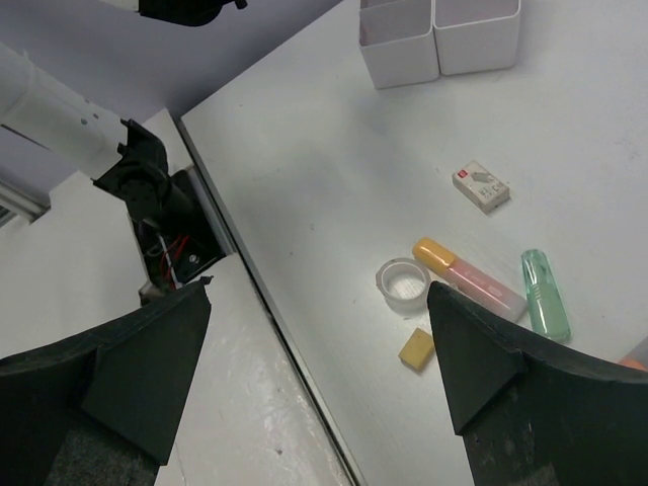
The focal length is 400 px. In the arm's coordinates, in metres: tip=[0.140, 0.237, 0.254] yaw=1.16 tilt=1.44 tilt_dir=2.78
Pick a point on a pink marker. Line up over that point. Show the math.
Pink marker: pixel (471, 280)
Spot straight below the gripper: (429, 402)
Gap right in the image ≈ 0.052 m
Gap up in the image ≈ 0.100 m
Image right, in the arm's axes = (cos(yaw), sin(yaw)) = (cos(1.16), sin(1.16)) = (0.399, 0.917)
Image up, in the arm's axes = (-sin(yaw), cos(yaw)) = (-0.917, 0.399)
Move = gap right · image right + gap up · image up = 0.052 · (0.399, 0.917) + 0.100 · (-0.917, 0.399) = (-0.071, 0.088) m
Goal = tip + move = (0.140, 0.237) + (-0.071, 0.088) = (0.069, 0.325) m
Distance to move = √((-0.071)² + 0.088²) = 0.113 m
Lined up to begin with (within 0.02 m)? 0.113 ≥ 0.02, so no
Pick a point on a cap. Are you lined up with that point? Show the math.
Cap: pixel (437, 257)
Spot straight below the gripper: (429, 402)
Gap right in the image ≈ 0.026 m
Gap up in the image ≈ 0.128 m
Image right, in the arm's axes = (cos(yaw), sin(yaw)) = (cos(1.16), sin(1.16)) = (0.399, 0.917)
Image up, in the arm's axes = (-sin(yaw), cos(yaw)) = (-0.917, 0.399)
Move = gap right · image right + gap up · image up = 0.026 · (0.399, 0.917) + 0.128 · (-0.917, 0.399) = (-0.107, 0.075) m
Goal = tip + move = (0.140, 0.237) + (-0.107, 0.075) = (0.033, 0.312) m
Distance to move = √((-0.107)² + 0.075²) = 0.131 m
Lined up (within 0.02 m)? 0.131 ≥ 0.02, so no
